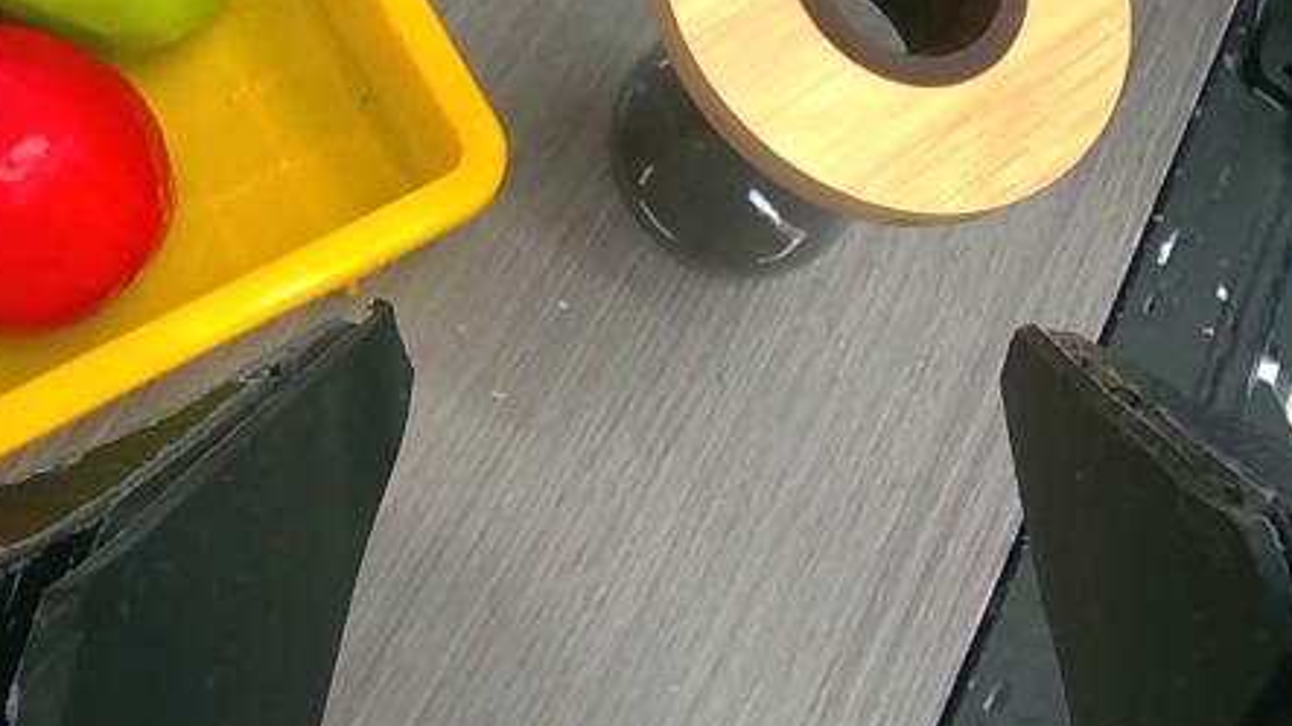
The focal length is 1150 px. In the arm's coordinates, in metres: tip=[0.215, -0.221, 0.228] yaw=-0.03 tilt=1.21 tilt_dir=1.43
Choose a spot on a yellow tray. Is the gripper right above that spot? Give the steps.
Yellow tray: at (333, 132)
Spot straight below the gripper: (512, 482)
Error right in the picture ≈ -0.061 m
Error up in the picture ≈ 0.103 m
Picture right, in the arm's axes = (cos(yaw), sin(yaw)) = (cos(-0.03), sin(-0.03)) = (1.000, -0.030)
Picture up, in the arm's axes = (-sin(yaw), cos(yaw)) = (0.030, 1.000)
Move = error right × picture right + error up × picture up = -0.061 × (1.000, -0.030) + 0.103 × (0.030, 1.000) = (-0.058, 0.105) m
Goal = tip + move = (0.215, -0.221) + (-0.058, 0.105) = (0.157, -0.116) m
Length of the move = √((-0.058)² + 0.105²) = 0.120 m
Lined up (within 0.02 m)? 0.120 ≥ 0.02, so no
